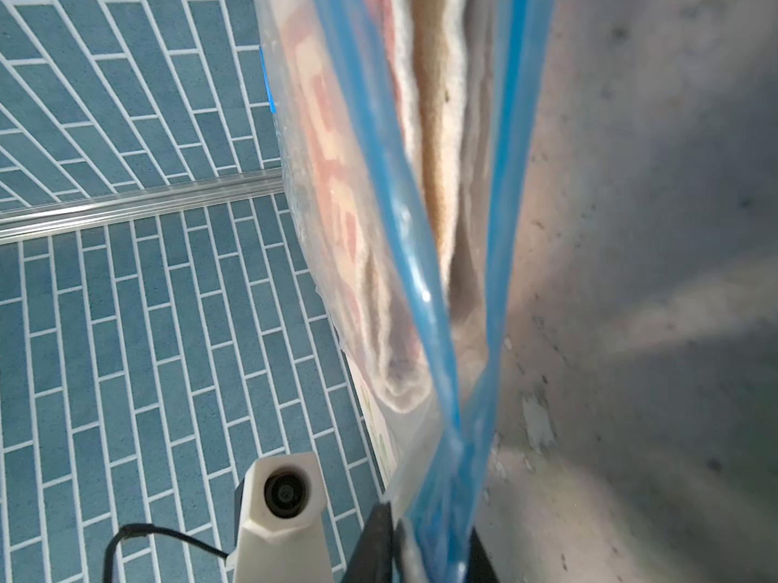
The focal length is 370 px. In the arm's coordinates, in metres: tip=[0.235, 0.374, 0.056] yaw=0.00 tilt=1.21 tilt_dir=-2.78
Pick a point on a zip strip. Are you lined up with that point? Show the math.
Zip strip: pixel (429, 566)
Going straight down, the gripper lands at: (551, 452)
Gap right in the image ~ 0.014 m, ignoring height (the point only appears left of the landing spot because of the viewpoint)
Gap up in the image ~ 0.015 m, ignoring height (the point only appears below the landing spot because of the viewpoint)
Image right, in the arm's axes = (cos(yaw), sin(yaw)) = (cos(0.00), sin(0.00)) = (1.000, 0.000)
Image up, in the arm's axes = (-sin(yaw), cos(yaw)) = (0.000, 1.000)
Move = gap right * image right + gap up * image up = 0.014 * (1.000, 0.000) + 0.015 * (0.000, 1.000) = (0.014, 0.015) m
New position = tip + move = (0.235, 0.374) + (0.014, 0.015) = (0.249, 0.389) m
Length of the move = sqrt(0.014**2 + 0.015**2) = 0.021 m
Lined up (within 0.02 m)? 0.021 >= 0.02, so no
